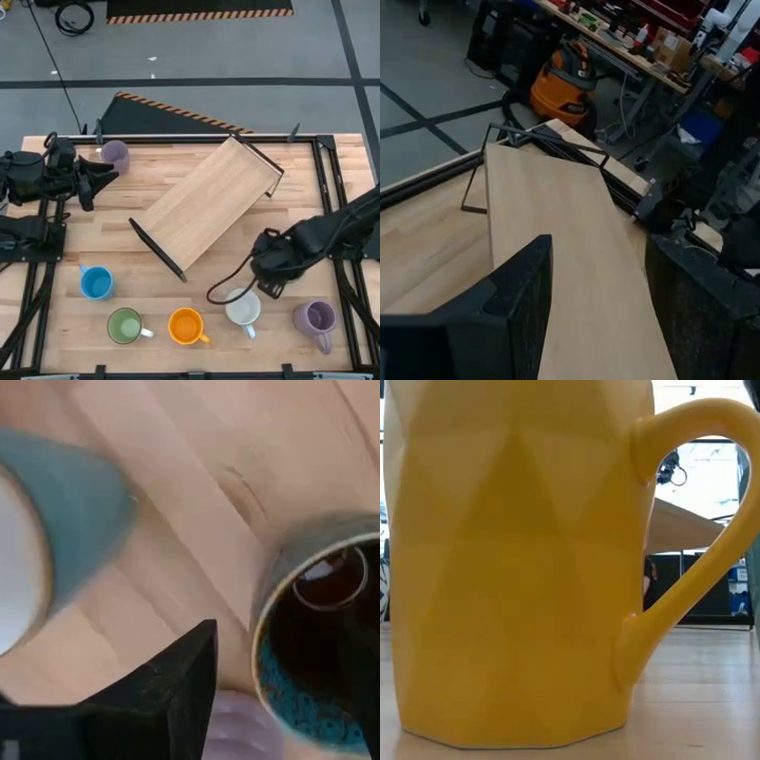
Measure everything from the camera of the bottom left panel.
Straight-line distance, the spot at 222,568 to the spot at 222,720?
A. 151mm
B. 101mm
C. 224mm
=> B.
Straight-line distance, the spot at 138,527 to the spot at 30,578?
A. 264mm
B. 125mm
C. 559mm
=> B.
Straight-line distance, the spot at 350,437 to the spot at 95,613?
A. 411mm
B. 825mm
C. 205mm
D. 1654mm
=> C.
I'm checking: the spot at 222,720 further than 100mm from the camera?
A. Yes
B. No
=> A.
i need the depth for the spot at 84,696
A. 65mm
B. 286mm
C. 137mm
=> B.
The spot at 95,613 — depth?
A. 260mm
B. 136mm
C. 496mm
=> A.
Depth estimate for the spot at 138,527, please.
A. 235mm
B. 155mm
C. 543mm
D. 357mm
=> A.
